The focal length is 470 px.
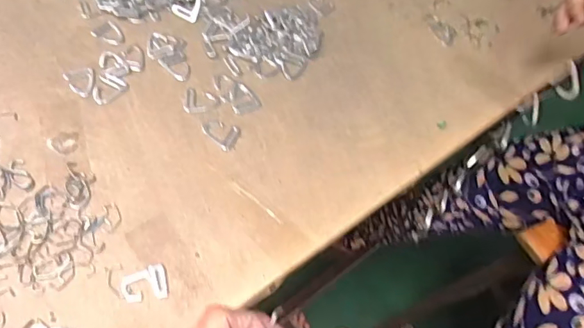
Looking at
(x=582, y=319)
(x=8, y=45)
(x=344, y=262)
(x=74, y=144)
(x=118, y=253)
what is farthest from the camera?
(x=344, y=262)

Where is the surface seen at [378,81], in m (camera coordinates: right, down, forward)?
(0.112, -0.112, 0.647)

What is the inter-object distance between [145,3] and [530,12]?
609 mm

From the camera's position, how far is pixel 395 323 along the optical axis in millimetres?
1208

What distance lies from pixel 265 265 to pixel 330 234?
0.259 ft

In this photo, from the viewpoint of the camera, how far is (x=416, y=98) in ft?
2.134

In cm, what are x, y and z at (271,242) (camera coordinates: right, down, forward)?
(-2.4, 8.0, 49.6)

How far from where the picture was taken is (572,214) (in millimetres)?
747

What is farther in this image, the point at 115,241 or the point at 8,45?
the point at 8,45

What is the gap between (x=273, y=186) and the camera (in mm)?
531

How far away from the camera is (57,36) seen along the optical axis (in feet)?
1.920

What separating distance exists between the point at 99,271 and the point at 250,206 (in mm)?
168

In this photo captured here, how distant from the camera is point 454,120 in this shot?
0.643 meters

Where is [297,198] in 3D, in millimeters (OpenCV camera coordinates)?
(4, 37, 531)

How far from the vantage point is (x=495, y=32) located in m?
0.766

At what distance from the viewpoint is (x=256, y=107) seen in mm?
585

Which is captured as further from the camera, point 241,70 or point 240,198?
point 241,70

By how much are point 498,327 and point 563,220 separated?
187 mm

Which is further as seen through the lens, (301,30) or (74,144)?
(301,30)

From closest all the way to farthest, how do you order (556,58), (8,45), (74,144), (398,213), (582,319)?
1. (74,144)
2. (8,45)
3. (582,319)
4. (556,58)
5. (398,213)

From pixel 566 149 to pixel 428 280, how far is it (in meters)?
0.701

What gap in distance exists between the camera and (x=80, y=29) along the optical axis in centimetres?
59.8

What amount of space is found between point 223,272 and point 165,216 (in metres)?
0.083
